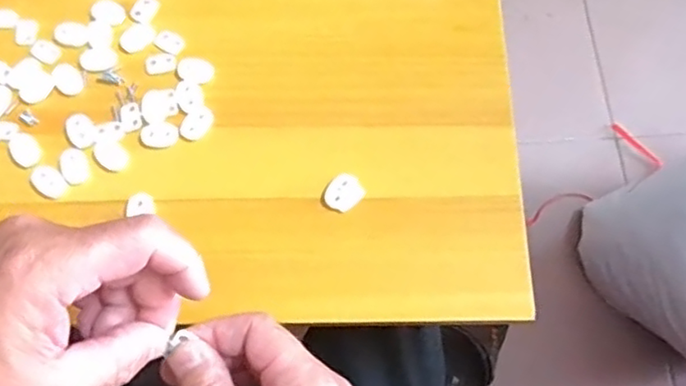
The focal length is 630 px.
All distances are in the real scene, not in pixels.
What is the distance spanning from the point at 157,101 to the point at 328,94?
11.0cm

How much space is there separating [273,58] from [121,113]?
104 millimetres

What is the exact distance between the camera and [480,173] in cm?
38.6

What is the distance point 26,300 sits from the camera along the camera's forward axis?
9.39 inches

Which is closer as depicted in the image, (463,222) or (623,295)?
(463,222)

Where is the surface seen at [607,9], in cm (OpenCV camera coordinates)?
(44.4, -30.8, 105.8)

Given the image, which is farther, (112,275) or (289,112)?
(289,112)

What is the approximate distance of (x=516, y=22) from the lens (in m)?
1.007

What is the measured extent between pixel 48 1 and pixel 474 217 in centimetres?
32.3

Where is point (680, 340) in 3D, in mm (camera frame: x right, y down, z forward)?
(376, 164, 703)

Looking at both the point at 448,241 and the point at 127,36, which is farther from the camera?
the point at 127,36

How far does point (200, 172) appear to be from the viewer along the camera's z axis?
0.391 metres

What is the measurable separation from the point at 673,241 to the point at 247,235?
0.553m

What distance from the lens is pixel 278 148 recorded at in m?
0.398

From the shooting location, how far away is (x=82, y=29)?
1.392ft

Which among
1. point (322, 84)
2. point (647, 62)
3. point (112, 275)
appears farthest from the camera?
point (647, 62)

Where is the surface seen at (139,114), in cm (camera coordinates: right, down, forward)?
(-13.0, -5.0, 40.3)

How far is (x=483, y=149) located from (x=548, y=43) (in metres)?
0.670

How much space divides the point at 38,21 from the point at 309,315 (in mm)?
273

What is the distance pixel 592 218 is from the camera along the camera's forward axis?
2.783 feet

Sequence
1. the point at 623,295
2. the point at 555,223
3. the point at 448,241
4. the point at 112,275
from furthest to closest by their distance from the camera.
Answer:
1. the point at 555,223
2. the point at 623,295
3. the point at 448,241
4. the point at 112,275

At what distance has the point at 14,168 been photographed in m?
0.397

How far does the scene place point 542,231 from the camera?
87.3 cm
